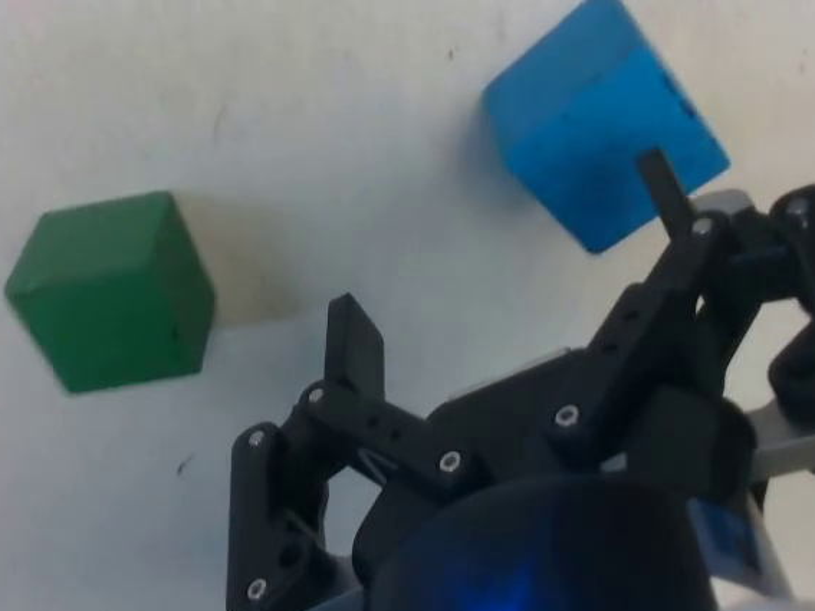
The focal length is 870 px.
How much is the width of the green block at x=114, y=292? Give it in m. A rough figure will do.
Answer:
0.07 meters
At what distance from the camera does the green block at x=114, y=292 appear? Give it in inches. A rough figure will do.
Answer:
11 inches
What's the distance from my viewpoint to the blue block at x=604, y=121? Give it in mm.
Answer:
244 millimeters
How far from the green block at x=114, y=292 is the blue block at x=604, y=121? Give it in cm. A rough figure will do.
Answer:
16 centimeters
